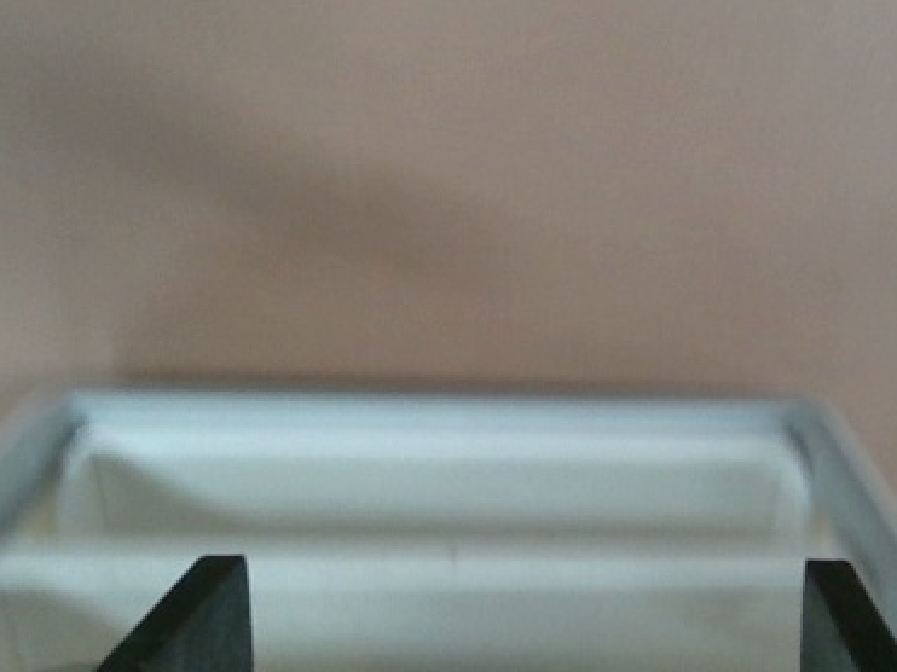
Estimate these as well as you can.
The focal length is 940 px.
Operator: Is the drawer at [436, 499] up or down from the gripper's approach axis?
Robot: down
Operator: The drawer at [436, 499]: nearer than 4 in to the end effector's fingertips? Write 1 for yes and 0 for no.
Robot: 0
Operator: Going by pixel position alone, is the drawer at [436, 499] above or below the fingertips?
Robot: above
